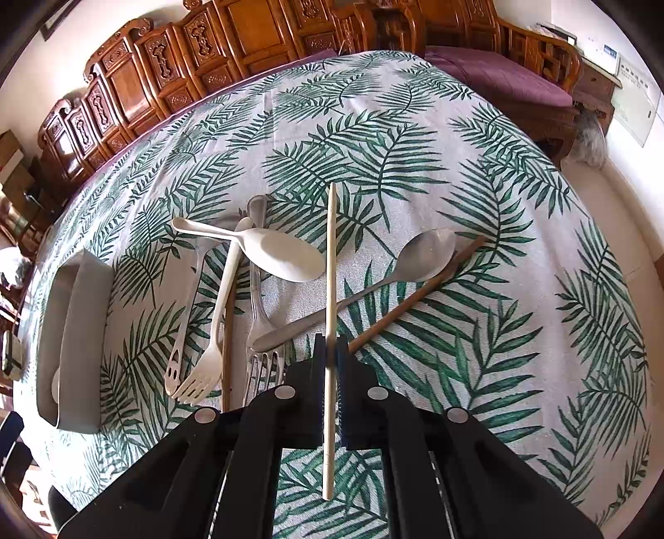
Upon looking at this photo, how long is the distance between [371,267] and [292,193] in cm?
10.1

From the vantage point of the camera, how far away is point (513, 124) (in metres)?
0.210

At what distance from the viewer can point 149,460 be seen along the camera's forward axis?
0.137 ft

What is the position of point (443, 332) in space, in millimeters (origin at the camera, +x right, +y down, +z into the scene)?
(66, 31, 136)

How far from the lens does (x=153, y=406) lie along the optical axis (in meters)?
0.149

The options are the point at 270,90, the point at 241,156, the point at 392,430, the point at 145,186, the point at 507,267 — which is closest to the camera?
the point at 392,430

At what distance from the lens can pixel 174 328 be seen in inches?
6.95

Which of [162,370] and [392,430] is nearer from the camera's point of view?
[392,430]

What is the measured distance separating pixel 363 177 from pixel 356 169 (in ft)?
0.045

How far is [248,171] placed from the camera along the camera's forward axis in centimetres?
24.3

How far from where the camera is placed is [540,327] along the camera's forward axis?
0.120m

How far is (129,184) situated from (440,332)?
0.526 m

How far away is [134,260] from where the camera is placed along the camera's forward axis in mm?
230

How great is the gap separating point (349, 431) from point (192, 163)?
364mm

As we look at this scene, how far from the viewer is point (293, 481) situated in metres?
0.113

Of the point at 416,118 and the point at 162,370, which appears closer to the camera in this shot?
the point at 162,370

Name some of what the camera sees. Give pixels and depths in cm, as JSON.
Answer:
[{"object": "pale chopstick", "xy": [331, 265], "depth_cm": 15.3}]

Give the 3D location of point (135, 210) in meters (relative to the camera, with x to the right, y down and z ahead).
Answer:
(-0.282, -0.101, 0.282)
